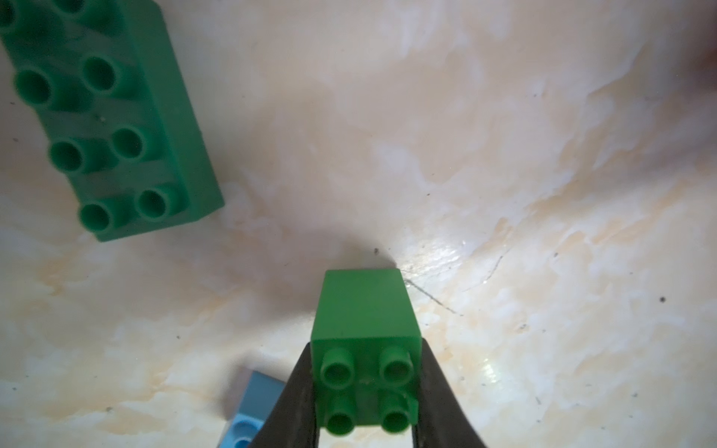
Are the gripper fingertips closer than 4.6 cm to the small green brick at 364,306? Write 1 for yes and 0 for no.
1
